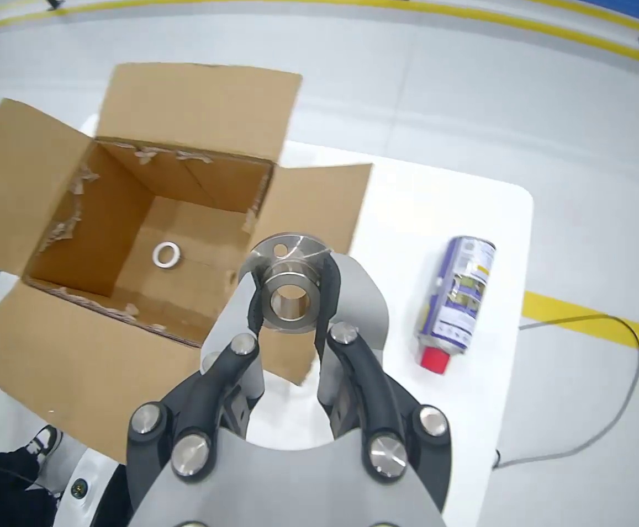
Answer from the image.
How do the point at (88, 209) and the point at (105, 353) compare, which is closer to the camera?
The point at (105, 353)
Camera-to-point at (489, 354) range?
40.0 centimetres
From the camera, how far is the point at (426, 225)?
46.7 centimetres
